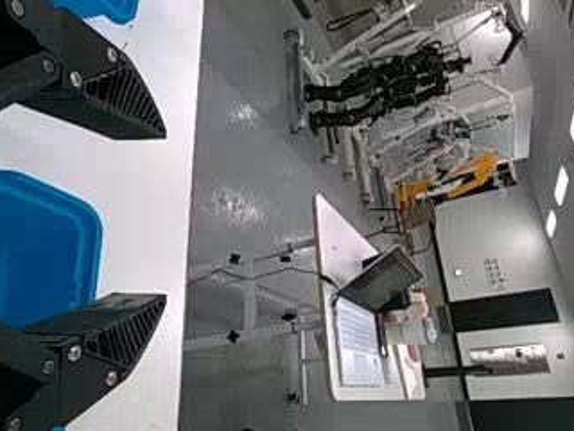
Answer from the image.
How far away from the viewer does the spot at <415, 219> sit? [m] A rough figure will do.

4.5 m

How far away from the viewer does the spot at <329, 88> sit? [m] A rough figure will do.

3.2 m

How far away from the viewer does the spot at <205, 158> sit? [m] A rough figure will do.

2.0 m

